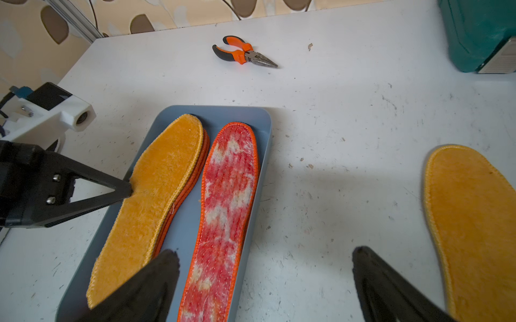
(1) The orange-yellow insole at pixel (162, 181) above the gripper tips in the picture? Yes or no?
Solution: Yes.
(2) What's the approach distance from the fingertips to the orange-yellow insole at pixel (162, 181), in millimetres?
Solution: 138
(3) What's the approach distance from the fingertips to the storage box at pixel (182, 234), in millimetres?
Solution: 103
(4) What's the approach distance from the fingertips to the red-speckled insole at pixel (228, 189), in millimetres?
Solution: 119
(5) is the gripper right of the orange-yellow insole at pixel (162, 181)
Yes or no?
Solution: Yes.
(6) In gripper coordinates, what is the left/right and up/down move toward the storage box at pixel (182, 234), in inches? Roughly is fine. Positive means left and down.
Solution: [4, 4]
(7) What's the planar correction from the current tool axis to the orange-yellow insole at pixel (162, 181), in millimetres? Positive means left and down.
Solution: [134, 46]
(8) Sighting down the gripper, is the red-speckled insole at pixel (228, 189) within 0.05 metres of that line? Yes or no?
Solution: No.
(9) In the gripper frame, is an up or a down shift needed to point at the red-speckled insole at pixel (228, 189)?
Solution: down
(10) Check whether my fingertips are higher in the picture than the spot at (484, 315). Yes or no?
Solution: Yes.
